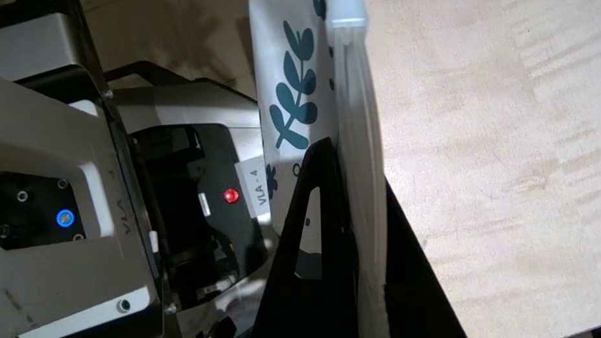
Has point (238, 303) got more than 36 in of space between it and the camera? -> No
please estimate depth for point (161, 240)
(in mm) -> Approx. 451 mm
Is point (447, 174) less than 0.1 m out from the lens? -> No
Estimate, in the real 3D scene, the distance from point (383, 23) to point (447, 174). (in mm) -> Approx. 94 mm
